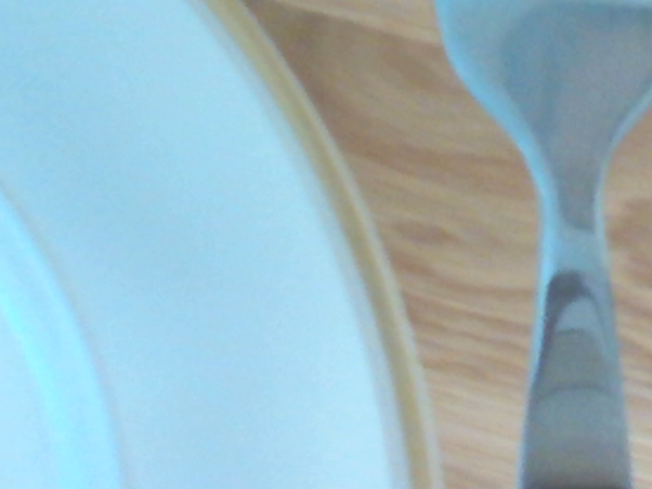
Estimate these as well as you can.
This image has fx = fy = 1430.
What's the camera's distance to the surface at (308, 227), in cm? About 20.0 cm
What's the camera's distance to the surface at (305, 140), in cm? About 20.0 cm
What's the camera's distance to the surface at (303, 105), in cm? About 20.1 cm
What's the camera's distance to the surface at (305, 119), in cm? About 20.0 cm
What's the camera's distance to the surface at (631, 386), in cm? About 23.2 cm
